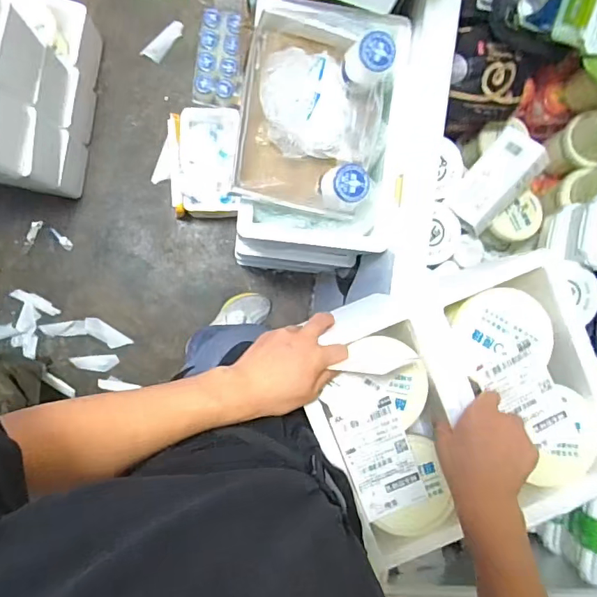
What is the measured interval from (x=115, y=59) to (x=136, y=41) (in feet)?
0.256

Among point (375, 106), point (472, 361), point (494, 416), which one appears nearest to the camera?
point (494, 416)

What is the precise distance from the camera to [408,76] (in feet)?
2.285

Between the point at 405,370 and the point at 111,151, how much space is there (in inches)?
42.50

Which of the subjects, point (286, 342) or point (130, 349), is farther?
point (130, 349)

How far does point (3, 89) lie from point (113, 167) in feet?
1.380

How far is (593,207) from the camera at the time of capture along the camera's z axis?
80.4cm

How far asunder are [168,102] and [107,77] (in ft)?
0.544

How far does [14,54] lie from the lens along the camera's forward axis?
0.883 m

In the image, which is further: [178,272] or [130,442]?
[178,272]

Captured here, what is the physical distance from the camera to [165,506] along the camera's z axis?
257mm

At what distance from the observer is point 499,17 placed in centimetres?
89.2

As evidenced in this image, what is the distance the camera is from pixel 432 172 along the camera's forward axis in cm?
72.1

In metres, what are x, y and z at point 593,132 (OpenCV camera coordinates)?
(0.565, -0.316, 0.926)

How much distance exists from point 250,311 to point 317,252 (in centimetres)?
51.8

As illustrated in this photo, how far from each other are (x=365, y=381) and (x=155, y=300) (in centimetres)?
93.7

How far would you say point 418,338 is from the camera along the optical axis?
53.1cm

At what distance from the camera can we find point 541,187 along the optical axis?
44.69 inches

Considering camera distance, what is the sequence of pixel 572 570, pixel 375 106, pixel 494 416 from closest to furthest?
pixel 494 416
pixel 375 106
pixel 572 570

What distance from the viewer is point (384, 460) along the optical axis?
547 millimetres

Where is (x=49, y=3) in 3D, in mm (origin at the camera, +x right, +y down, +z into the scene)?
(-586, -694, 1132)

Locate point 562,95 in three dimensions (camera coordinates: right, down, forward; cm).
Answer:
(56.3, -43.2, 103.1)

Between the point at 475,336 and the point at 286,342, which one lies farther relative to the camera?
the point at 475,336
